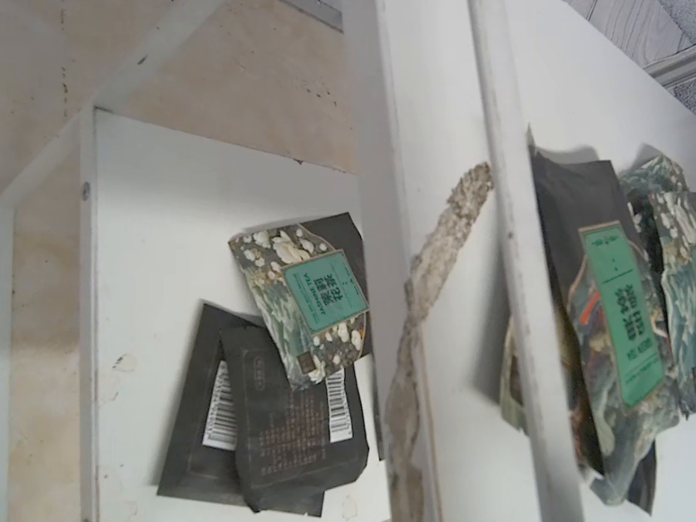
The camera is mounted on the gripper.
depth to the spot at pixel column 461, row 370 ... 116 mm.
direct distance the spot at pixel column 572, row 199–the spot at pixel column 649, row 6 ... 672 mm.
more distant: the spot at pixel column 649, row 6 or the spot at pixel column 572, row 199 ... The spot at pixel column 649, row 6.
Euclidean distance the spot at pixel column 214, row 184 to the spot at pixel column 289, row 168 ... 50 mm.
deeper of the spot at pixel column 214, row 184 and the spot at pixel column 529, row 466 ... The spot at pixel column 214, row 184.
the spot at pixel column 357, row 415 z-depth ... 313 mm.
